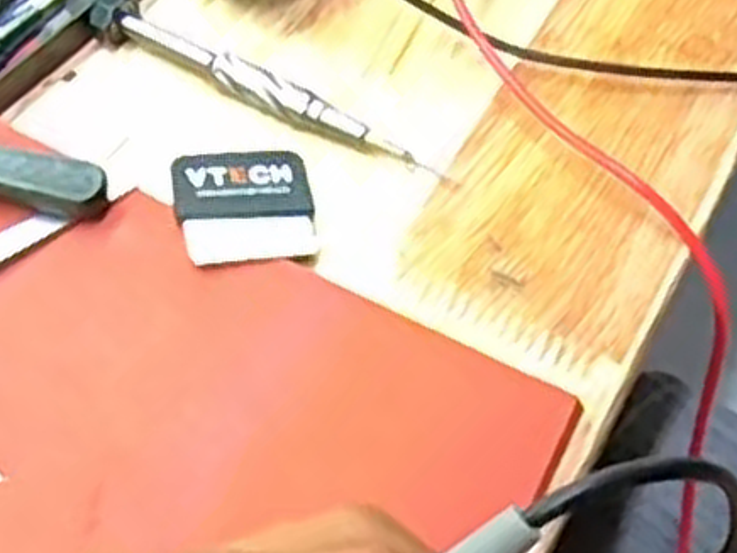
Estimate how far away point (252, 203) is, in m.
0.340
